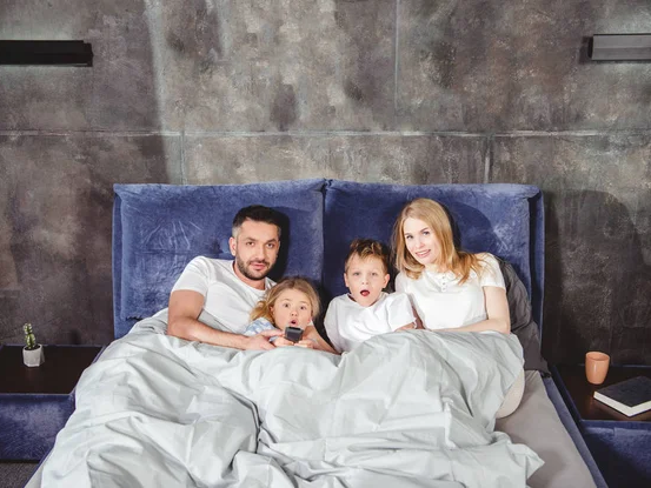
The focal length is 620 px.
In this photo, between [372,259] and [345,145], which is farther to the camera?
[345,145]

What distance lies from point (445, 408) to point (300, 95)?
5.04 feet

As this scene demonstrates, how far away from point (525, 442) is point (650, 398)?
670 millimetres

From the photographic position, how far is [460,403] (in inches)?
67.3

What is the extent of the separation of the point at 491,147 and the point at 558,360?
107 cm

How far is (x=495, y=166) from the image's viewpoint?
106 inches

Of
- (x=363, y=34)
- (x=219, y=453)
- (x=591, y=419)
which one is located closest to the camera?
(x=219, y=453)

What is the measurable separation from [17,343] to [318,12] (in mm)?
2071

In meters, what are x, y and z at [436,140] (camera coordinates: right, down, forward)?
(0.48, -0.45, 2.68)

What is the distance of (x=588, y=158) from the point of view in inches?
105

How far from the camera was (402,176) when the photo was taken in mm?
2728

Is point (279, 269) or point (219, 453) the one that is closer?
point (219, 453)

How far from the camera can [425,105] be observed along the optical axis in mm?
2651

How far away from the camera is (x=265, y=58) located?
2.64 m

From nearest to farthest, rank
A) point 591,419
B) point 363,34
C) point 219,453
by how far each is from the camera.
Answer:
point 219,453, point 591,419, point 363,34

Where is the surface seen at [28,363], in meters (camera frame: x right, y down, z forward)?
(-1.20, 0.49, 2.53)

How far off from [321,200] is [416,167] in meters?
0.51

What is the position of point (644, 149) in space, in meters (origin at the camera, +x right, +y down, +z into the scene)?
(1.36, -0.40, 2.64)

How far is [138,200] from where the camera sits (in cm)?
243

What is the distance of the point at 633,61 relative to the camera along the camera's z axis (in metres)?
2.56

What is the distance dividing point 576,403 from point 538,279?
0.50 metres

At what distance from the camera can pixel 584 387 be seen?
2.35 meters
